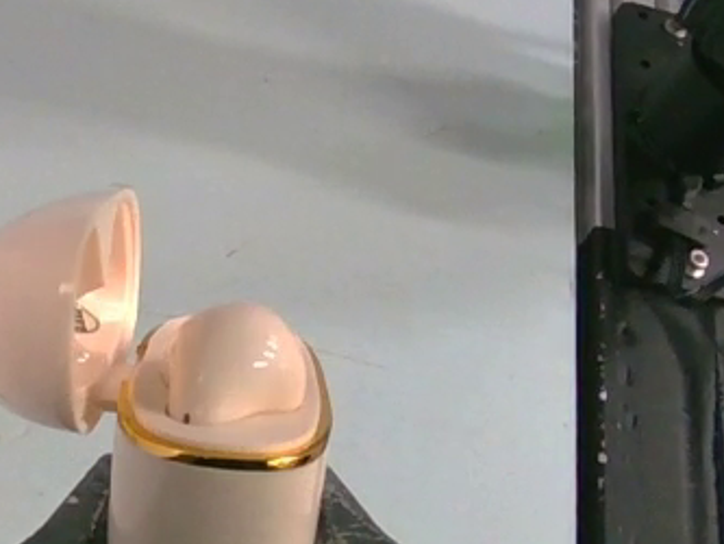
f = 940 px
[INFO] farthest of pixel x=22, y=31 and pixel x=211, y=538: Pixel x=22, y=31.
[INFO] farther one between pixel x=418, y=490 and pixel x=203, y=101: Pixel x=203, y=101.
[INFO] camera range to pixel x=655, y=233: 510 mm.
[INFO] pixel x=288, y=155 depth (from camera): 488 mm.
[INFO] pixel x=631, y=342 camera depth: 479 mm.
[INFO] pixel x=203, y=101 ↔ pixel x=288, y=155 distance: 53 mm.
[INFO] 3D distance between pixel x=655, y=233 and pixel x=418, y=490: 196 mm.
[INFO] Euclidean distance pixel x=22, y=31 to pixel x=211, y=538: 452 mm.
